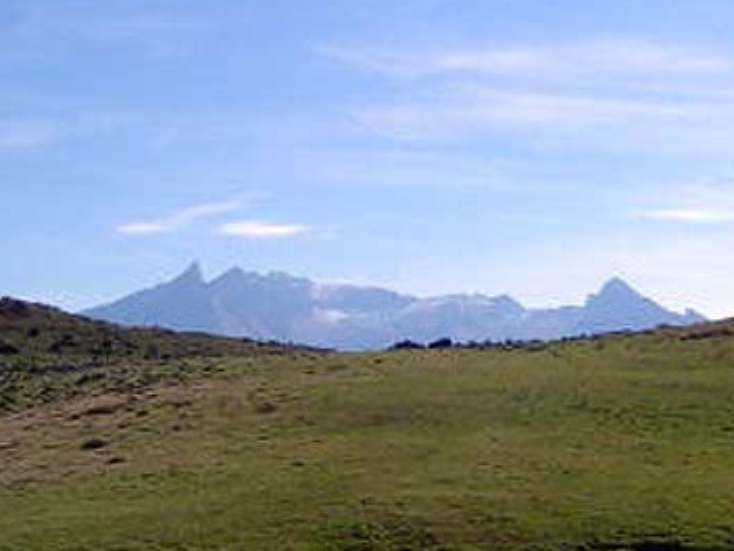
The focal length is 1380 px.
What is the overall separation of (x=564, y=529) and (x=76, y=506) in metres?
22.9

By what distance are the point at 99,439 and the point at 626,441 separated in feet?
97.9

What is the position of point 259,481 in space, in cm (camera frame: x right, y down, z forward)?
(-530, 1020, 6841)

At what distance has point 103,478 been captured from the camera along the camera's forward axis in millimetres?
70624

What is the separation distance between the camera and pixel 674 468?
6968 cm

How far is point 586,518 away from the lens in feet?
205

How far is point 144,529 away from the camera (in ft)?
200

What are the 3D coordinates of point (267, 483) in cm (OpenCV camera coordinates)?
(-486, 1023, 6794)

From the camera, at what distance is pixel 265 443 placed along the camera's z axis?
76.5 metres

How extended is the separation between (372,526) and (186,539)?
8104mm

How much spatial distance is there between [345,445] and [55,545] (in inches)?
791

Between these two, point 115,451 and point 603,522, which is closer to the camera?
point 603,522

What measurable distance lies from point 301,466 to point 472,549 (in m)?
14.3

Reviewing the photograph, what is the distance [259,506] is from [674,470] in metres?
21.4

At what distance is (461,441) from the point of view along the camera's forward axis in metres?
76.0

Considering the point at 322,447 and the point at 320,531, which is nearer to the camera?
the point at 320,531

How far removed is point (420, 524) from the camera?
2419 inches

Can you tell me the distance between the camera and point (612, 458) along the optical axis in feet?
236

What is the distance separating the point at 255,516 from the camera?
6225 cm

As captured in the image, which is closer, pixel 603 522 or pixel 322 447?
pixel 603 522

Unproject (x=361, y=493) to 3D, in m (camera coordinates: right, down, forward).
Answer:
(-0.25, 10.38, 65.38)
